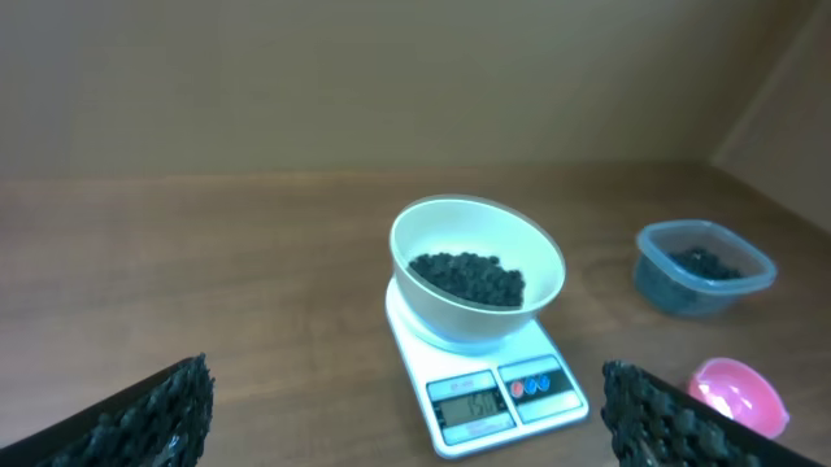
- Say the move that gets the fingers lined up with the white scale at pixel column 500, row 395. Use a full sentence.
- The offset is 74 millimetres to the right and 220 millimetres down.
